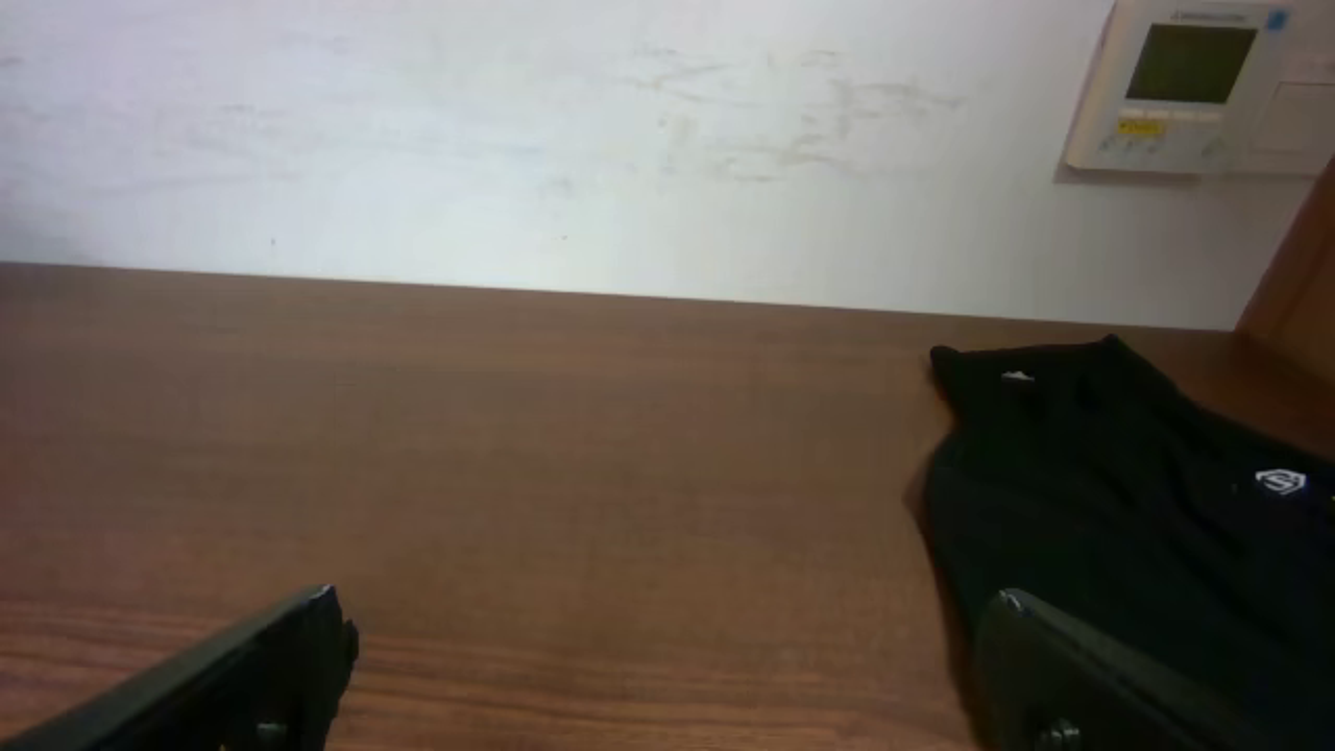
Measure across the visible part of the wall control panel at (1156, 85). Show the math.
Real size ≈ 14.3 cm
Edge pixels: (1087, 84), (1275, 89)
Apparent size = sqrt((1275 - 1087)^2 + (89 - 84)^2) = 188 px
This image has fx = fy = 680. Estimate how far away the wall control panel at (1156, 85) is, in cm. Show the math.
Depth = focal length * real size / apparent size = 680 * 14.3 / 188 = 51.7 cm
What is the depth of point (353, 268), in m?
0.622
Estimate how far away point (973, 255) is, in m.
0.607
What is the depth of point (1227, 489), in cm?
39.2
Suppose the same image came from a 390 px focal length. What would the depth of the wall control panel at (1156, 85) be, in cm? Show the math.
Depth = focal length * real size / apparent size = 390 * 14.3 / 188 = 29.7 cm
